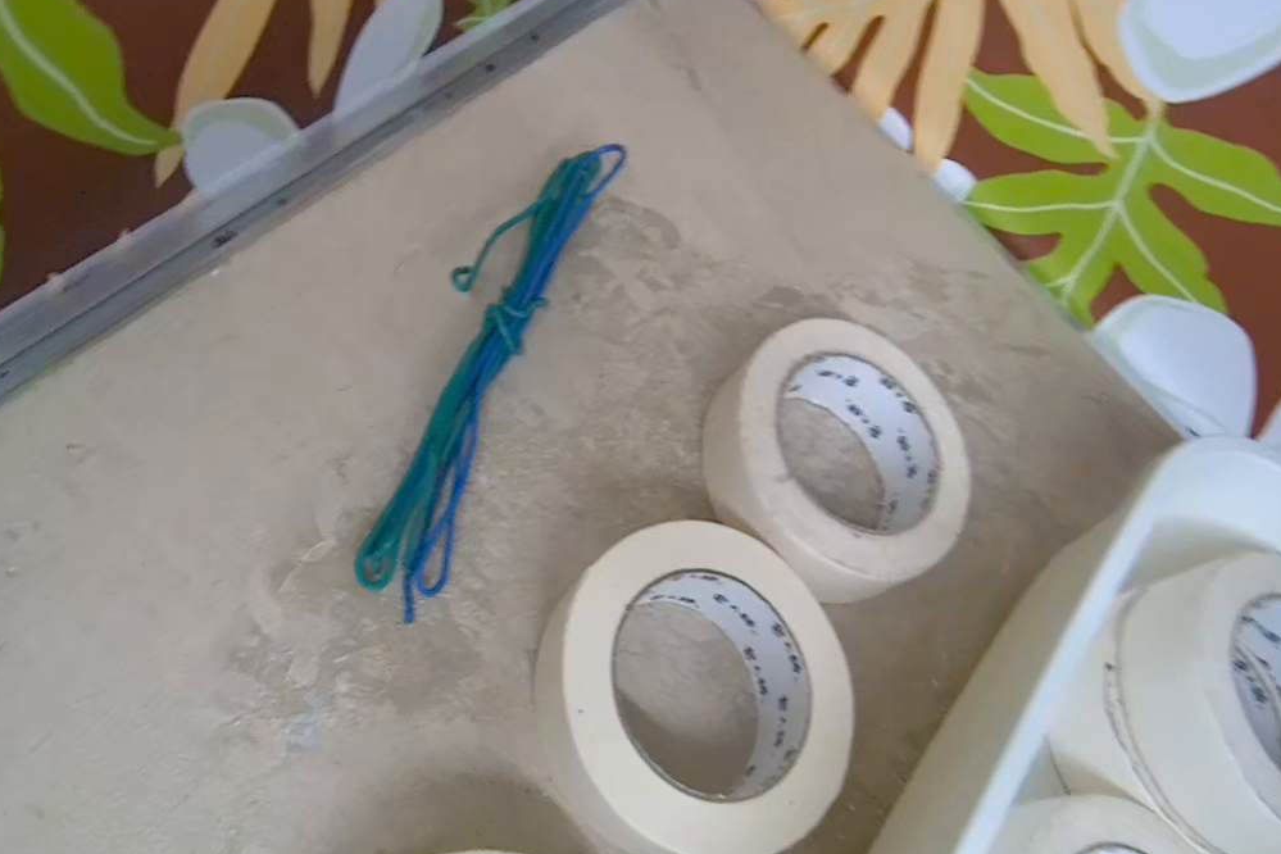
Is the breadth of the art tape at (827, 364) smaller than 20 centimetres? yep
